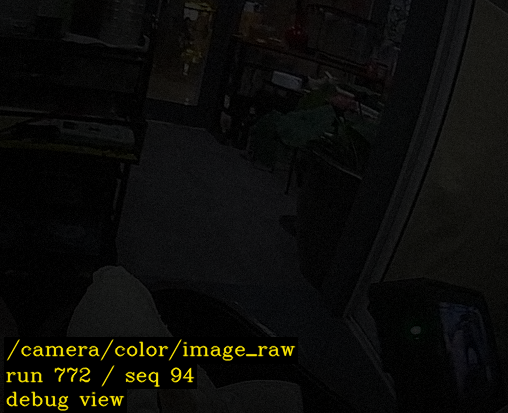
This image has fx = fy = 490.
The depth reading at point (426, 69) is 144.8 centimeters.
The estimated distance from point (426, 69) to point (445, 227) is 57.1 centimeters.
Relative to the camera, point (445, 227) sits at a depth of 169.6 centimeters.
